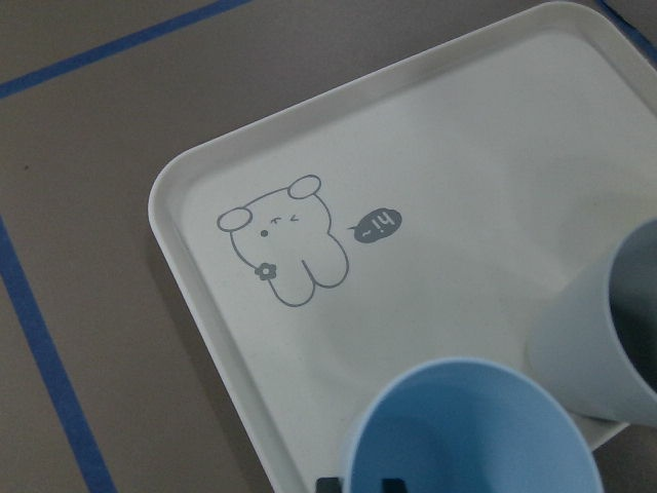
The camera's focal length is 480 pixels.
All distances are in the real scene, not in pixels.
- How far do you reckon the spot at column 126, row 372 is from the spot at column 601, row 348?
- 19.8 cm
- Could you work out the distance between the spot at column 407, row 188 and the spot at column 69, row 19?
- Roughly 23.0 cm.
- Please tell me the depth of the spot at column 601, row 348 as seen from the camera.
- 17.0 cm or so.
